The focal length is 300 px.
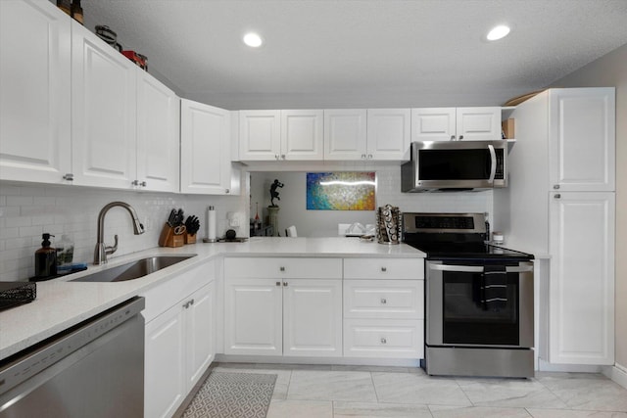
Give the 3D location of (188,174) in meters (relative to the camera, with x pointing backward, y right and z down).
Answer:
(-2.45, -1.01, -0.28)

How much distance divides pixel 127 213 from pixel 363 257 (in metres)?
1.78

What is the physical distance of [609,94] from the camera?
219cm

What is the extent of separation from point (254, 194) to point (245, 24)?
156 centimetres

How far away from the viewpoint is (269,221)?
121 inches

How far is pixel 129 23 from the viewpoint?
6.26 feet

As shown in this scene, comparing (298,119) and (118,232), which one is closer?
(118,232)

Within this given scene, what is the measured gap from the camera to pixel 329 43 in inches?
83.7

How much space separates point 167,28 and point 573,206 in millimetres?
3061

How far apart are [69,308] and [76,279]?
24.0 inches

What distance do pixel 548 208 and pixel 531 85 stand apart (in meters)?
1.36

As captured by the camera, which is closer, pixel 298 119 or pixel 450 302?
pixel 450 302

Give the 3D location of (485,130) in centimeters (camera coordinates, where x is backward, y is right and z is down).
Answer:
(-264, 149, -68)

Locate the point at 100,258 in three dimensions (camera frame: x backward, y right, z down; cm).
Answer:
(-179, -125, 29)

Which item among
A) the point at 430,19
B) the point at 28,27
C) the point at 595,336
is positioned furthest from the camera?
the point at 595,336

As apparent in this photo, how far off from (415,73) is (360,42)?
2.47 ft

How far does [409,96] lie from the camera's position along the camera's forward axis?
2996mm

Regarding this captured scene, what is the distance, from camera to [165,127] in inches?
86.0

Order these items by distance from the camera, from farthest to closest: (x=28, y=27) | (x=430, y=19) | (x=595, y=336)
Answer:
(x=595, y=336) > (x=430, y=19) > (x=28, y=27)

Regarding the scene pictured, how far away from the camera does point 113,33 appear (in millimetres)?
1704

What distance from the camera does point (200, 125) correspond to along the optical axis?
254 cm

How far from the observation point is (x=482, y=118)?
8.68 ft

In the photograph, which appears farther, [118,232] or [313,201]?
[313,201]
